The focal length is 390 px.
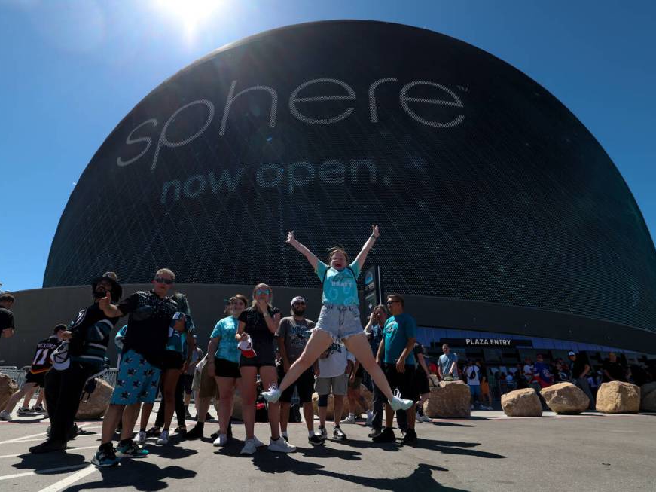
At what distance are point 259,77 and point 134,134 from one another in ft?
40.4

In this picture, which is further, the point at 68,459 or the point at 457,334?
the point at 457,334

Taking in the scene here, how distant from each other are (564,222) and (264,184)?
2129 cm

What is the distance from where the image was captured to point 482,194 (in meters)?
25.8

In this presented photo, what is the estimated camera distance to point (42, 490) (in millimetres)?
2353

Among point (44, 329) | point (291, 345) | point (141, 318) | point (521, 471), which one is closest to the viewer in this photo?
point (521, 471)

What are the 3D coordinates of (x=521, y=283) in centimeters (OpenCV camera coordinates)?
(1188, 231, 2417)

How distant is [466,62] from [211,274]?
2700 cm

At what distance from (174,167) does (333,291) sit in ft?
87.9

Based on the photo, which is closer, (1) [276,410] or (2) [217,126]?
(1) [276,410]

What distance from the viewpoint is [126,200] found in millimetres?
28936

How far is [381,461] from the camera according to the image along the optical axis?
10.6ft

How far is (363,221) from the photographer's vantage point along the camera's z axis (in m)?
23.1

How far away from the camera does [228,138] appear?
87.8ft

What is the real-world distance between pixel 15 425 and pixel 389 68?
29.6 metres

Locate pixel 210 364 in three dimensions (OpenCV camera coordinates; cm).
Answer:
(-131, 132, 438)

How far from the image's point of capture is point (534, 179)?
28.0 meters

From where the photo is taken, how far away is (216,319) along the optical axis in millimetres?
19478

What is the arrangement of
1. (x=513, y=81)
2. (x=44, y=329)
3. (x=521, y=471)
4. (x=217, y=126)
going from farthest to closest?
1. (x=513, y=81)
2. (x=217, y=126)
3. (x=44, y=329)
4. (x=521, y=471)

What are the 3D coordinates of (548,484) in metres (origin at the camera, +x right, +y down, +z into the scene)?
(1.38, 1.49, 2.46)

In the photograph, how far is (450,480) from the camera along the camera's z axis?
2573 mm

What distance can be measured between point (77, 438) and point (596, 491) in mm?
5367

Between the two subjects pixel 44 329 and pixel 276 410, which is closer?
pixel 276 410
